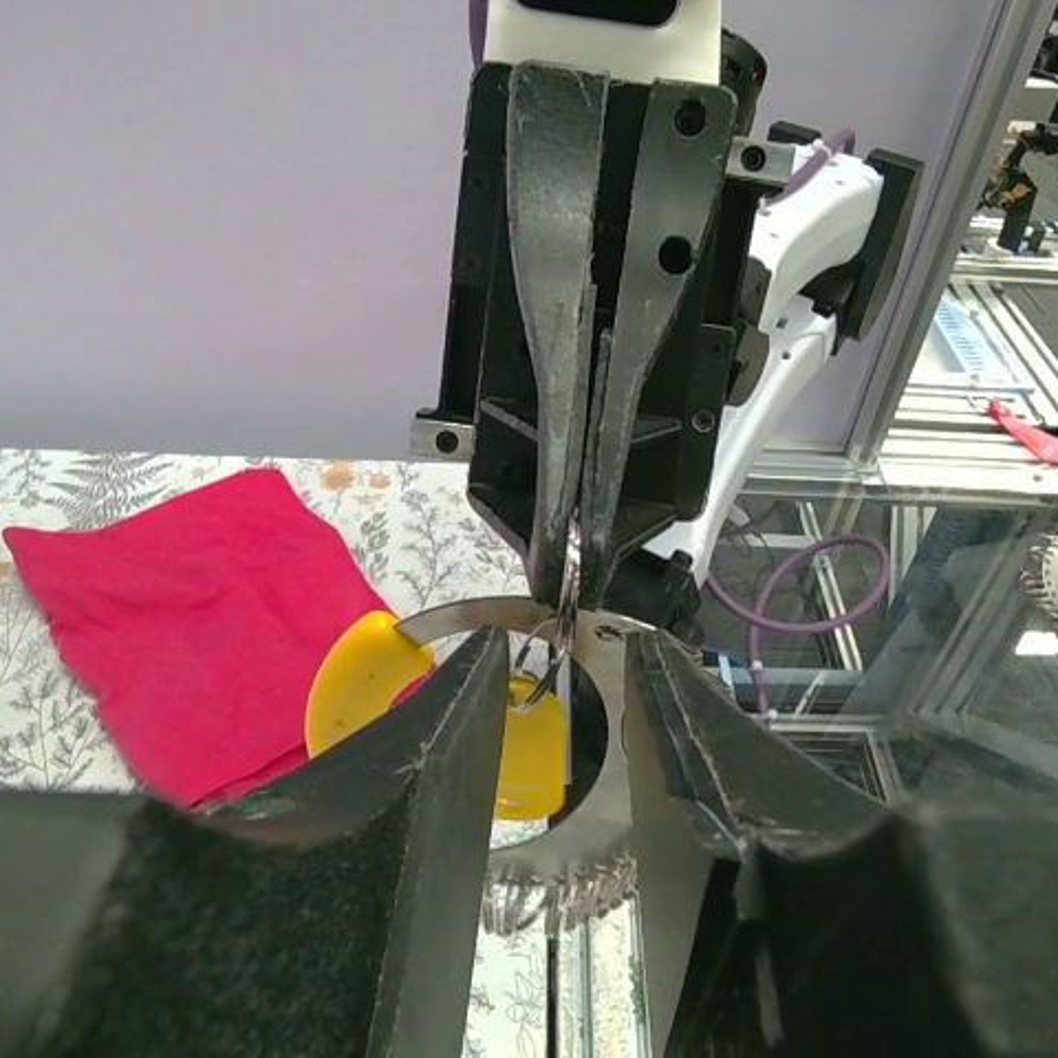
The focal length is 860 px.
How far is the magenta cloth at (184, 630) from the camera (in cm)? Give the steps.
Actual size ≈ 20.4 cm
Opposite edges: (85, 682), (348, 547)
Size in pixels = √((348 − 85)² + (682 − 547)²) = 296 px
Depth = focal length × actual size ÷ size in pixels = 860 × 20.4 ÷ 296 = 59.3 cm
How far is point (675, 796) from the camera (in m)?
0.08
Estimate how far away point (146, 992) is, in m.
0.04
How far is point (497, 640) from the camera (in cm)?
13.6
